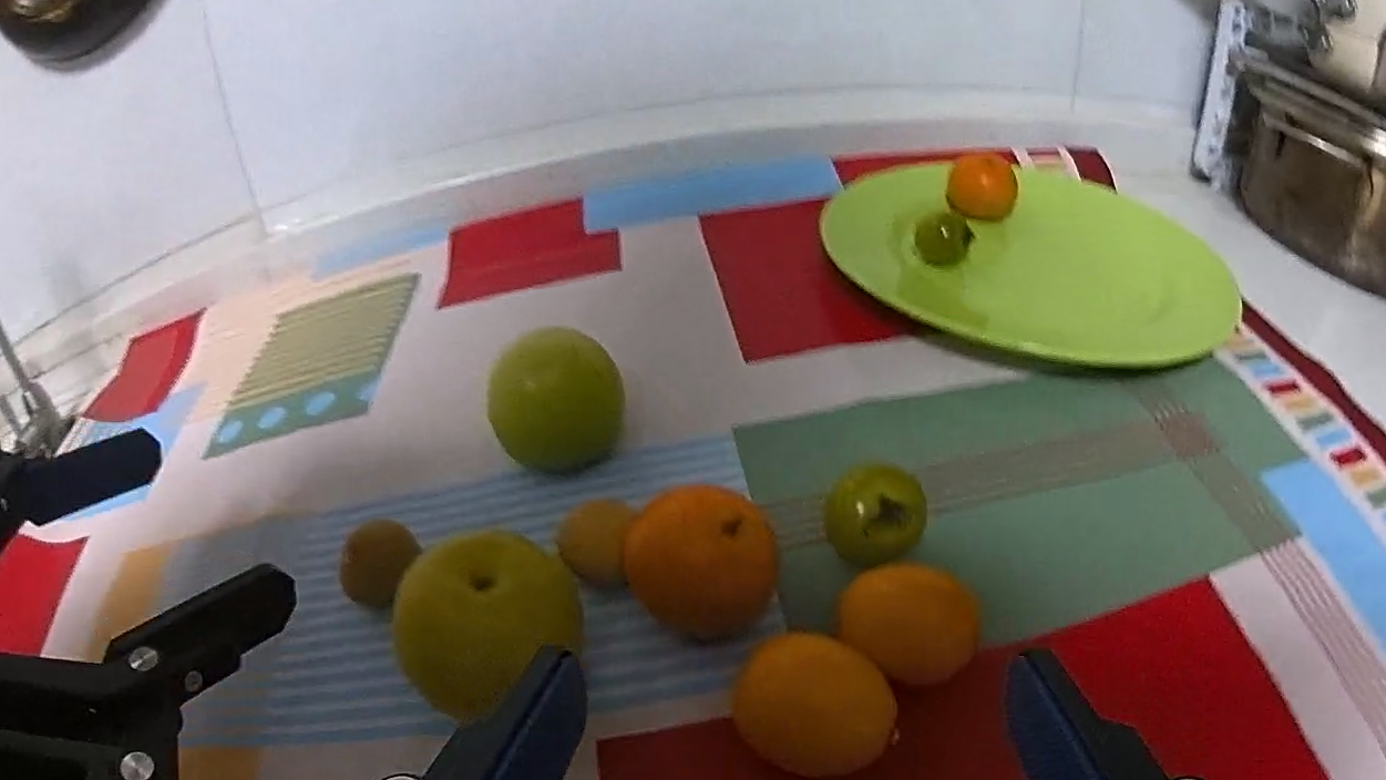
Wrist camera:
> If the robot picked up the small green fruit at [873, 516], would it need to carry it left or right to reach the green plate at [1082, 276]?
right
> Is the small green fruit at [873, 516] too wide to fit between gripper fingers that open to 0.07 metres?
no
> In this photo, which way must the small green fruit at [873, 516] travel vertically to reach the green plate at [1082, 276]: up or down?
up
> What is the depth of the green plate at [1082, 276] relative to the small green fruit at [873, 516], as seen from the camera: closer or farther?
farther
